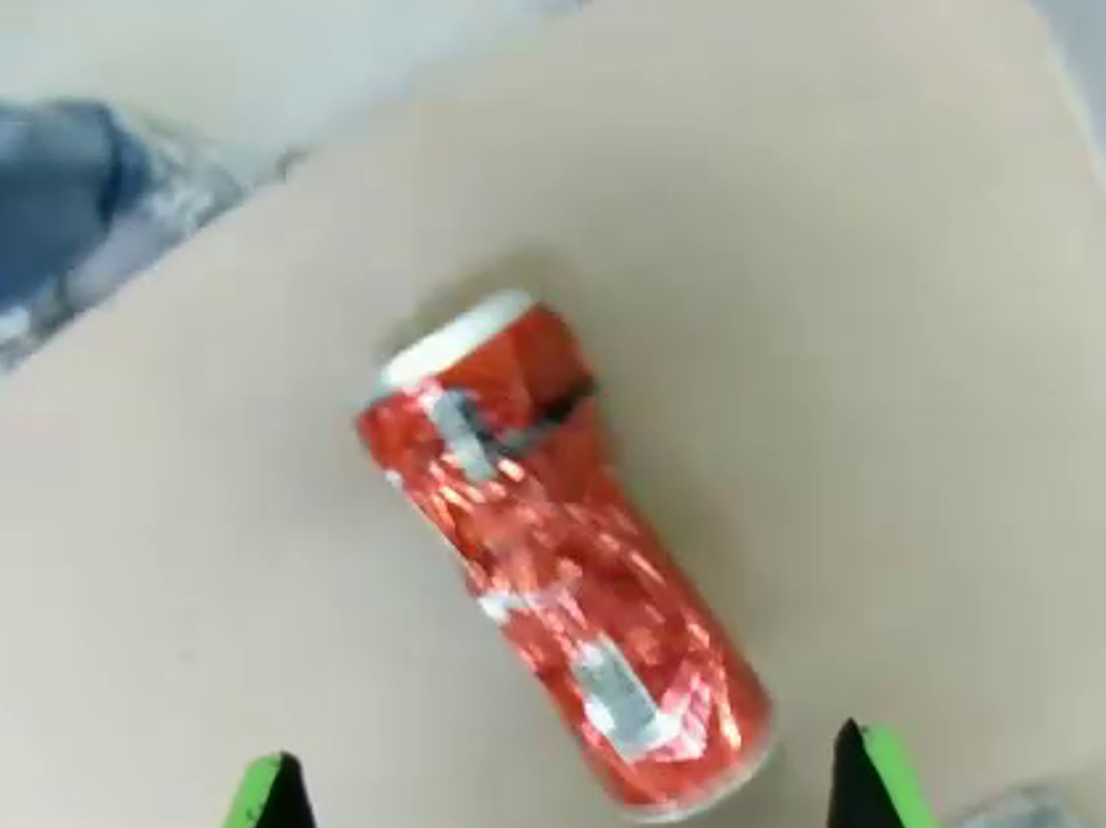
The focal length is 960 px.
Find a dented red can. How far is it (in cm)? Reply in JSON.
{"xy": [477, 419], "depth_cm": 20.4}
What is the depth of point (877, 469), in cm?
25.6
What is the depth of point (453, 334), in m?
0.20
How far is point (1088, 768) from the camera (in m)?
0.29
